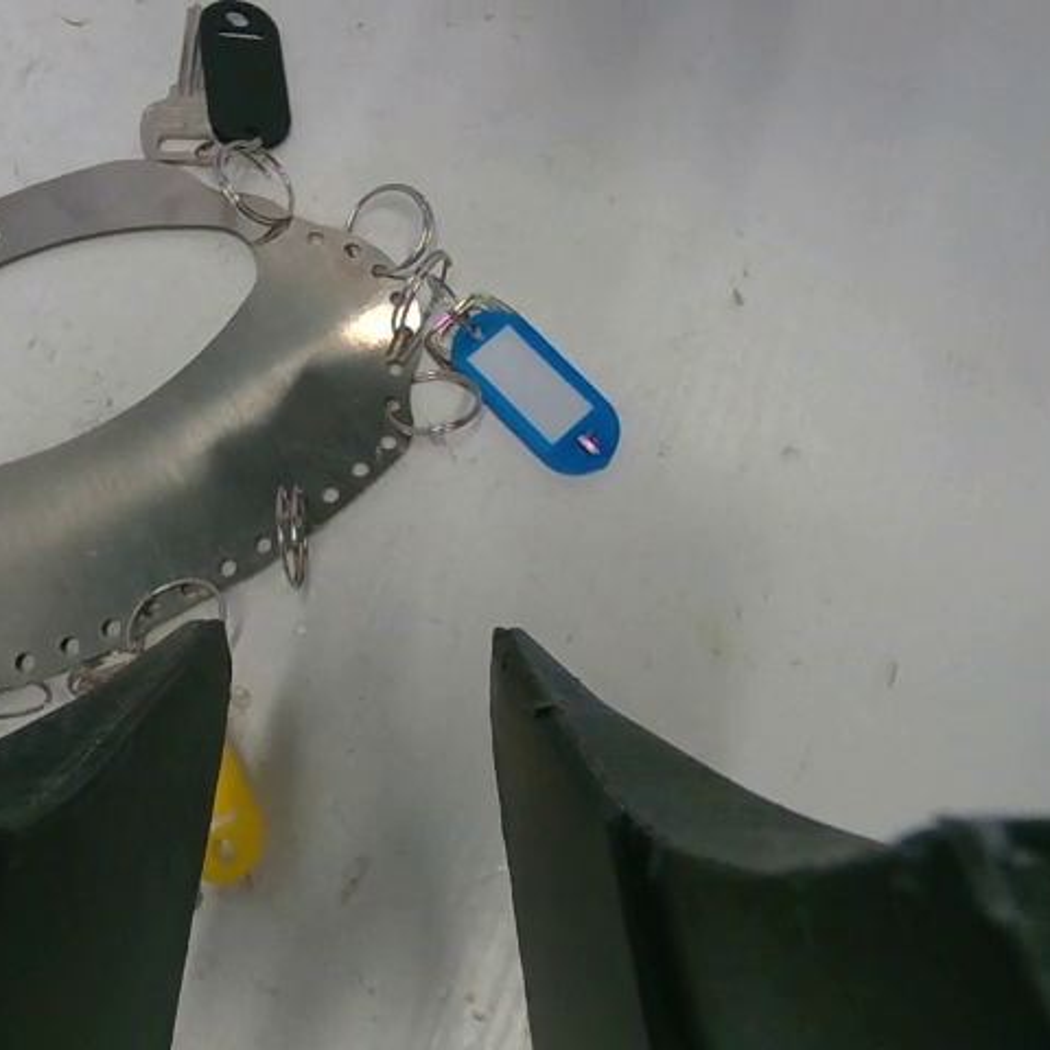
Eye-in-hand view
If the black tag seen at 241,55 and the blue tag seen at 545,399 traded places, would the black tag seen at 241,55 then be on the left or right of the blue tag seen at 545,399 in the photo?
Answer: right
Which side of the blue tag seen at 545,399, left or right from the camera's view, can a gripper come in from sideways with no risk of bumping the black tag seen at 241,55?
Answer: right
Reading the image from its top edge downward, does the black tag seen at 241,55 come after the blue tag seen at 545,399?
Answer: no
